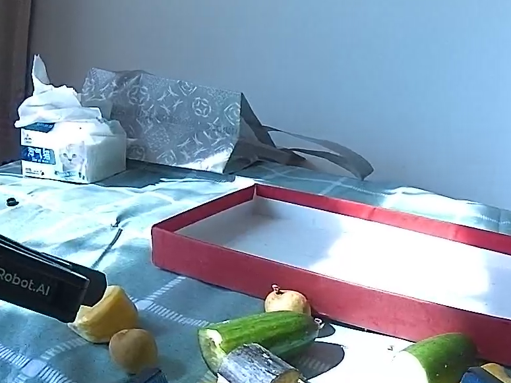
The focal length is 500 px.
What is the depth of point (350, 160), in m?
0.725
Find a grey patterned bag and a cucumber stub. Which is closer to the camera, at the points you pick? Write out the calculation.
Grey patterned bag: pixel (182, 124), depth: about 66.4 cm
Cucumber stub: pixel (427, 368), depth: about 25.8 cm
Compare the depths: 25.8 < 66.4
Closer to the camera: cucumber stub
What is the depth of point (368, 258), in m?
0.450
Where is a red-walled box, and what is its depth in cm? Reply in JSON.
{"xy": [394, 273], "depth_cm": 42.9}
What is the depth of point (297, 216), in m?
0.526
